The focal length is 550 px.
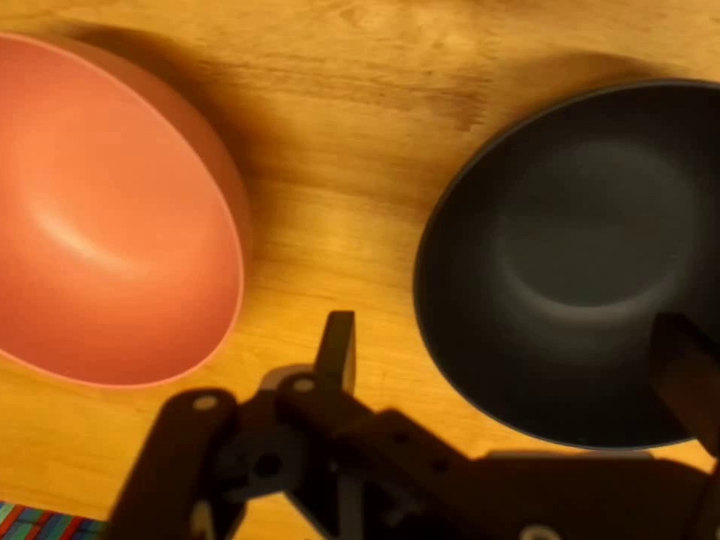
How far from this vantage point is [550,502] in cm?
7.8

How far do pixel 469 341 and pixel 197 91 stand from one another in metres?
0.180

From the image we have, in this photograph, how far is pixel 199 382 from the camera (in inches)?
14.79

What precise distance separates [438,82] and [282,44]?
0.073 metres

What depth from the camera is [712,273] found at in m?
0.256

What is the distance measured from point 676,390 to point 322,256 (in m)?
0.201

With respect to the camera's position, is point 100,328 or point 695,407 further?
point 100,328

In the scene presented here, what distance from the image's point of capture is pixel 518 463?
91 mm

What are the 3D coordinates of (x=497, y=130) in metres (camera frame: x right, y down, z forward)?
(0.065, -0.066, 0.255)

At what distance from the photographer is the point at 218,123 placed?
0.280m

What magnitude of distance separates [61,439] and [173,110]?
0.318 m

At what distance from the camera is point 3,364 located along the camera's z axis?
0.398m

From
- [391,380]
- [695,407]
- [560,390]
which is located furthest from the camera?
[391,380]

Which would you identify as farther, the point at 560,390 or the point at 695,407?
the point at 560,390

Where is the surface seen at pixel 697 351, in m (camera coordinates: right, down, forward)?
(0.083, 0.020, 0.130)

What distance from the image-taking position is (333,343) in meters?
0.135

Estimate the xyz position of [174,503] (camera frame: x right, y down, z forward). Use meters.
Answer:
(-0.028, 0.035, 0.084)

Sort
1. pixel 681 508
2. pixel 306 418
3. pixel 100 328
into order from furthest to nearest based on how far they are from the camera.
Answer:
1. pixel 100 328
2. pixel 306 418
3. pixel 681 508

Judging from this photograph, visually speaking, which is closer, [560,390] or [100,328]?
[560,390]

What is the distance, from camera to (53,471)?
1.493 feet

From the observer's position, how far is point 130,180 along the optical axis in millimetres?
303

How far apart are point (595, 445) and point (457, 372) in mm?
70

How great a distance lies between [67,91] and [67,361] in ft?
0.451
